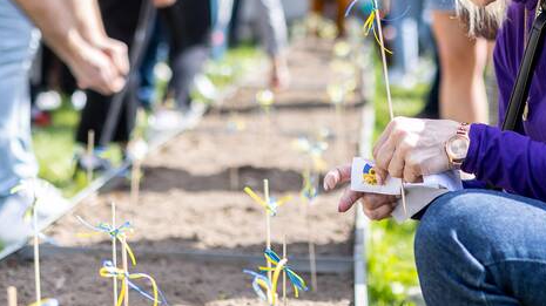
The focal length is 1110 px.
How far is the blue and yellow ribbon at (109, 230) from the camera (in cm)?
227.3
